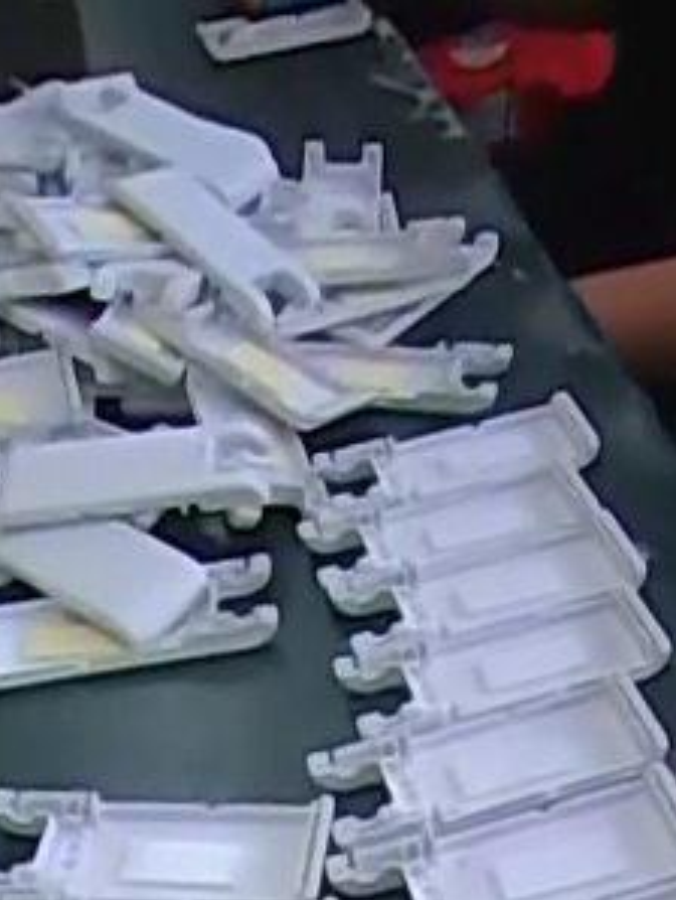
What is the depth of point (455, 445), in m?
0.639
